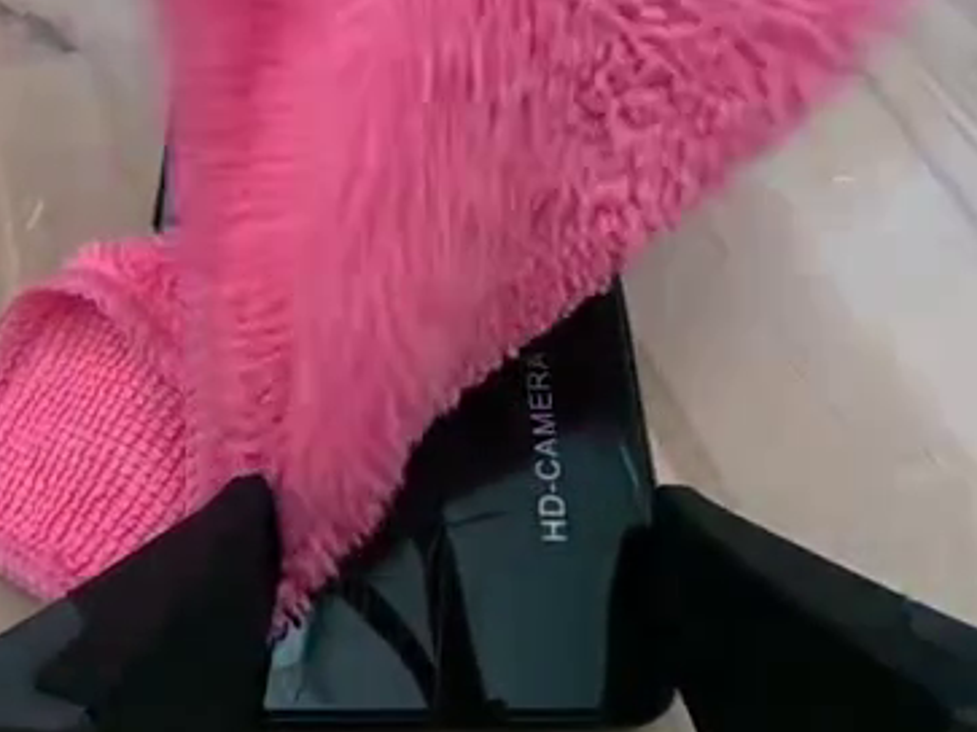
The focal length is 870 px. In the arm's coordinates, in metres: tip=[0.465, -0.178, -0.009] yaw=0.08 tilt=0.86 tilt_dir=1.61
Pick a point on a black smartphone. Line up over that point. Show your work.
Black smartphone: pixel (515, 534)
Spot straight below the gripper: (468, 533)
Error right in the image ≈ 0.005 m
Error up in the image ≈ 0.000 m
Image right, in the arm's axes = (cos(yaw), sin(yaw)) = (cos(0.08), sin(0.08)) = (0.997, 0.080)
Image up, in the arm's axes = (-sin(yaw), cos(yaw)) = (-0.080, 0.997)
Move = error right * image right + error up * image up = 0.005 * (0.997, 0.080) + 0.000 * (-0.080, 0.997) = (0.005, 0.000) m
Goal = tip + move = (0.465, -0.178) + (0.005, 0.000) = (0.470, -0.178) m
Length of the move = sqrt(0.005^2 + 0.000^2) = 0.005 m
Already lined up (within 0.02 m)? 0.005 < 0.02, so yes
